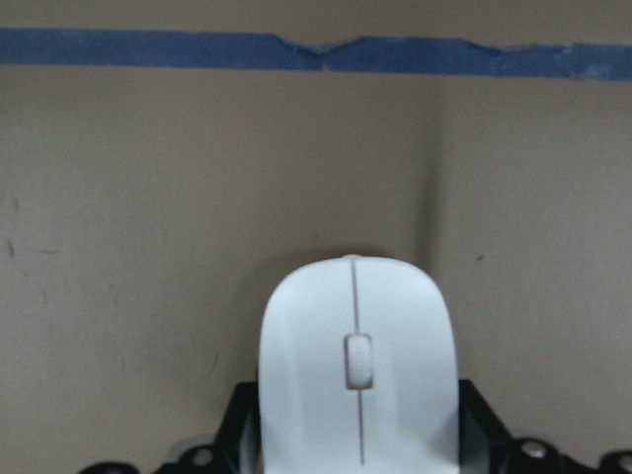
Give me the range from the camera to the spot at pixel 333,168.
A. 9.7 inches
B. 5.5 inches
B
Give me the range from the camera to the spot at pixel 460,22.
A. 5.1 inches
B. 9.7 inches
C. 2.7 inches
A
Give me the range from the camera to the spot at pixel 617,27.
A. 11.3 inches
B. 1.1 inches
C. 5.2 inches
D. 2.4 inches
C
